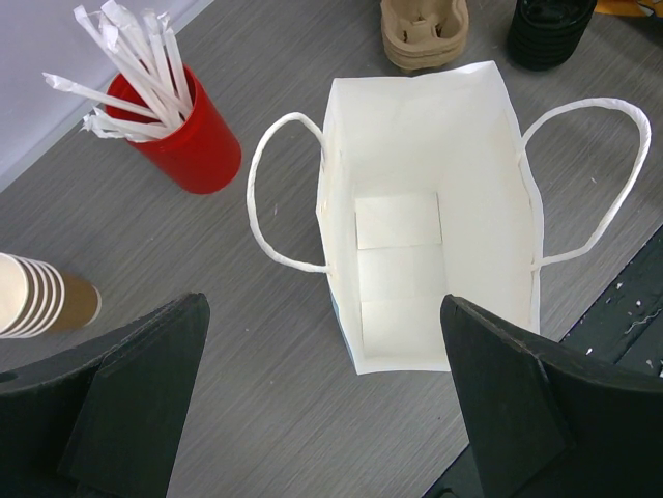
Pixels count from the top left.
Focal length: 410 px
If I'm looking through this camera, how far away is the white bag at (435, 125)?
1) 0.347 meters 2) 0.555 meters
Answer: 1
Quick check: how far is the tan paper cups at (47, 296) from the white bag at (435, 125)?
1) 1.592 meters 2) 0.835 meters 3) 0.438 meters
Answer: 3
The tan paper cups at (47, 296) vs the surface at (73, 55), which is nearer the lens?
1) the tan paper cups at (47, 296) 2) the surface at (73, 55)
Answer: 1
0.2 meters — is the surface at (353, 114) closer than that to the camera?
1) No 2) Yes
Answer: 1
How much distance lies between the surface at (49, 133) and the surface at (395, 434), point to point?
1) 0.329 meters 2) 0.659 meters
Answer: 2
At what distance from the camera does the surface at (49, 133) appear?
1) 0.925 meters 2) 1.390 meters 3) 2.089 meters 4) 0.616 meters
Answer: 4
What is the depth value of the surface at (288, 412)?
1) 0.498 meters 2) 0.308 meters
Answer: 1
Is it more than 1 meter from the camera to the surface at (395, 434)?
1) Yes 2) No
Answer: 2
